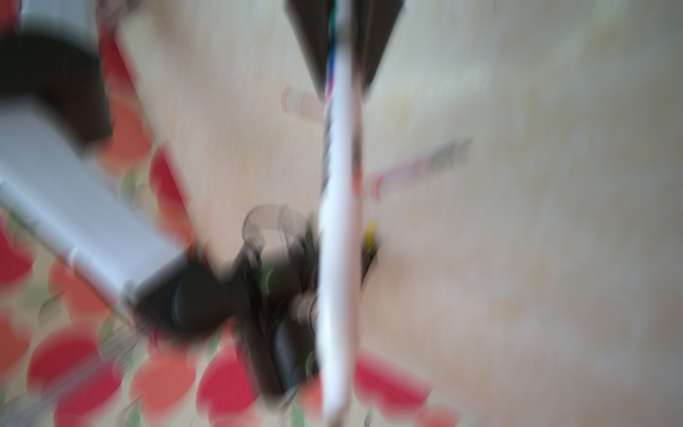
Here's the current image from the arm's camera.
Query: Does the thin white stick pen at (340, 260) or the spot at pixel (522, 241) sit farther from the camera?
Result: The spot at pixel (522, 241)
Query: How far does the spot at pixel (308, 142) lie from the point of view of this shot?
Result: 38.0 cm
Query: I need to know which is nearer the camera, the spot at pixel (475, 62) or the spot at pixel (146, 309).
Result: The spot at pixel (146, 309)
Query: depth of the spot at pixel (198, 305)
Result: 19.4 cm
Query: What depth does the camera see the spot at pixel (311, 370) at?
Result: 22.3 cm
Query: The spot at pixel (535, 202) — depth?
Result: 24.9 cm
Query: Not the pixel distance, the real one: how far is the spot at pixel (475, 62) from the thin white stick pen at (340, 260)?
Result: 26.3 cm
